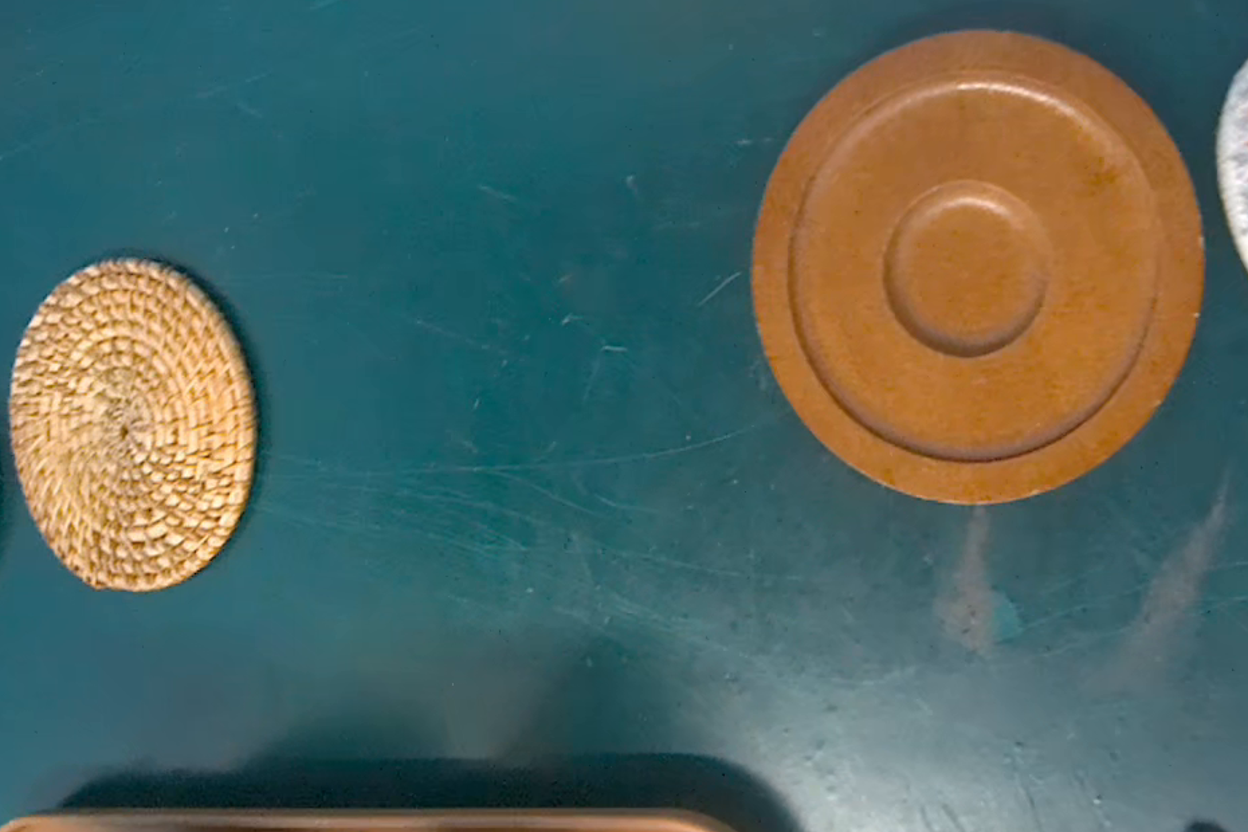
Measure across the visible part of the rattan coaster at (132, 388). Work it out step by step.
Physical span ~ 10.6 cm
Edge pixels: (133, 261), (133, 589)
Span in the image = 589 - 261 = 328 px
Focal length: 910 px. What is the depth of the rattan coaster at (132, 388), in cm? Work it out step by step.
Depth = focal length * physical span / span in the image = 910 * 10.6 / 328 = 29.4 cm
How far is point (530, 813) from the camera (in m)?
0.264
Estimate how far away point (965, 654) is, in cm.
23.8
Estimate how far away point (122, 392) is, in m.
0.310
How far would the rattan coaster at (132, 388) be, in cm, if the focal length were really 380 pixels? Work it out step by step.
Depth = focal length * physical span / span in the image = 380 * 10.6 / 328 = 12.3 cm
